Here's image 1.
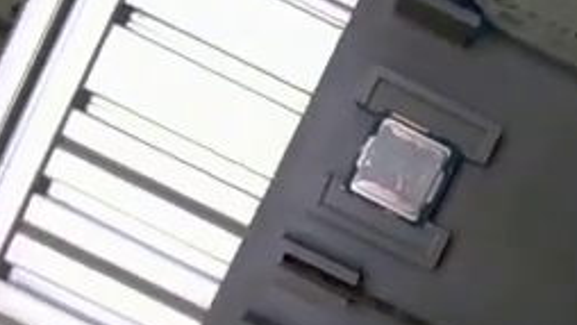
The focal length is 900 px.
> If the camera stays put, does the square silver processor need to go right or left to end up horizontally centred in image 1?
left
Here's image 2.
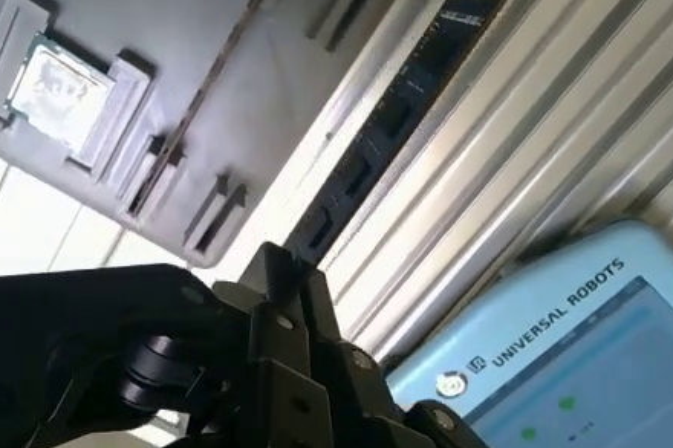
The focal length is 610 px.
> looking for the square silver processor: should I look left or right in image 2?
left
